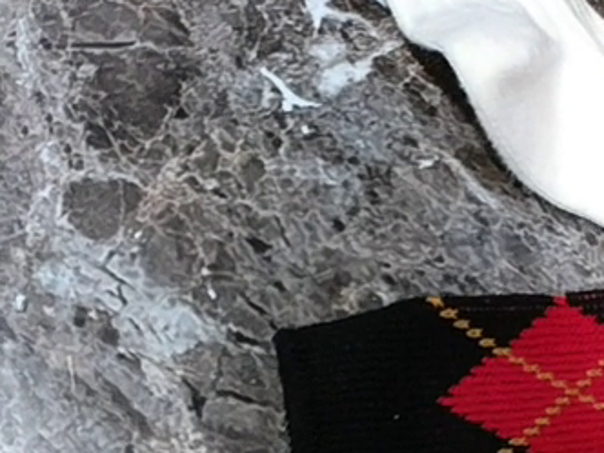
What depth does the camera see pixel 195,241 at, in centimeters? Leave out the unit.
12.7

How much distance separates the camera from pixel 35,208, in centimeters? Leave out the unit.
12.8

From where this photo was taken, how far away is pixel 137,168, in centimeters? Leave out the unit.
13.4

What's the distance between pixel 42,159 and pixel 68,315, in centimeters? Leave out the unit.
4.0

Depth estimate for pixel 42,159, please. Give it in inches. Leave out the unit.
5.3

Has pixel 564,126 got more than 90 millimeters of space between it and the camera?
Yes.

